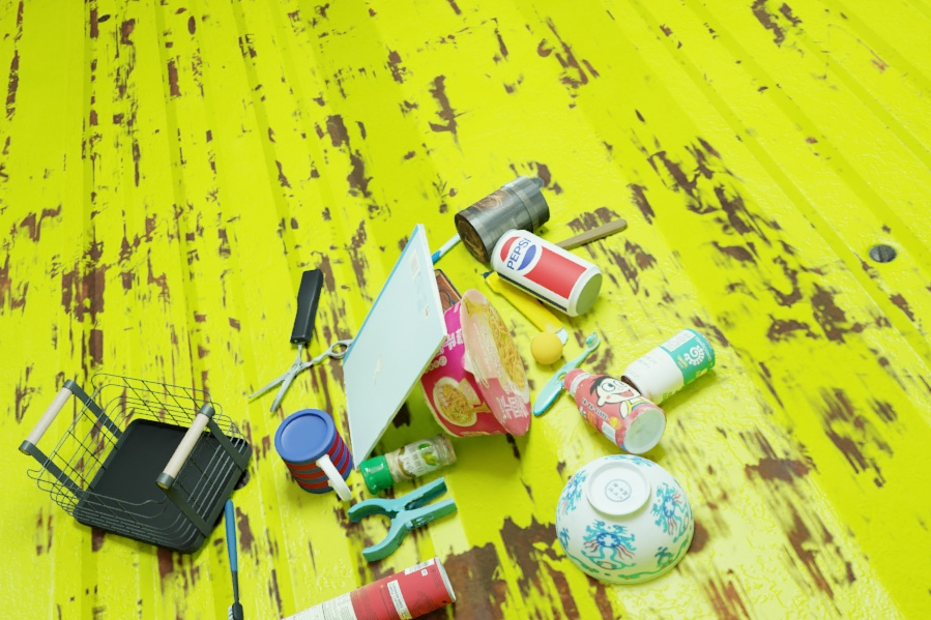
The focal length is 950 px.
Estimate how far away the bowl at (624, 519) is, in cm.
99.0
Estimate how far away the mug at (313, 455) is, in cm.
112.8
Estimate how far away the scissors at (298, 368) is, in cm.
127.2
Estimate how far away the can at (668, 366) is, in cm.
109.1
